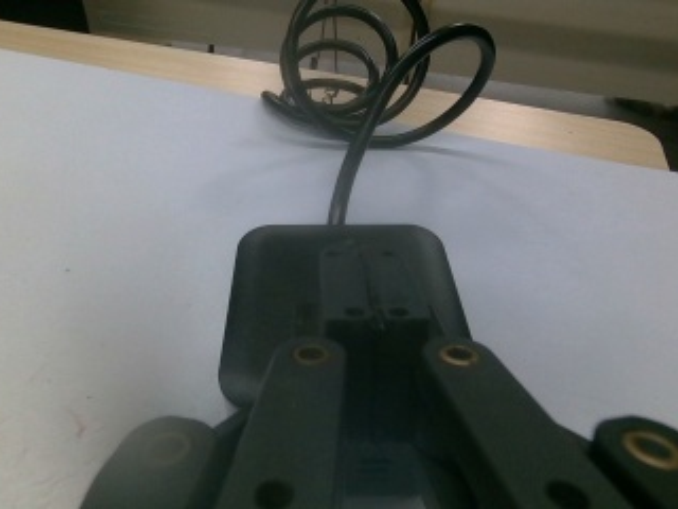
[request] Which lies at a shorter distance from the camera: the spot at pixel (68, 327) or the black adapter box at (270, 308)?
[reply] black adapter box at (270, 308)
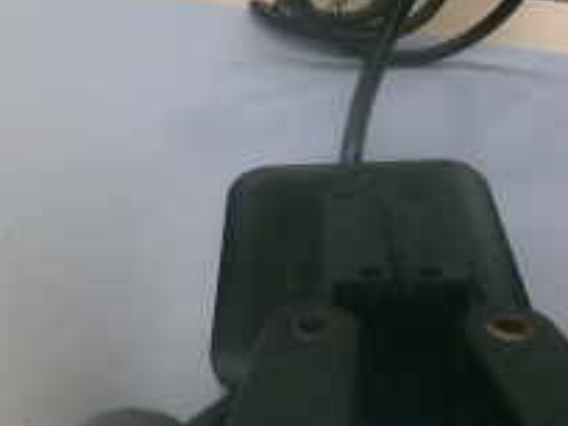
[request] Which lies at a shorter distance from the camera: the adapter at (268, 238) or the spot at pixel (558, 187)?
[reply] adapter at (268, 238)
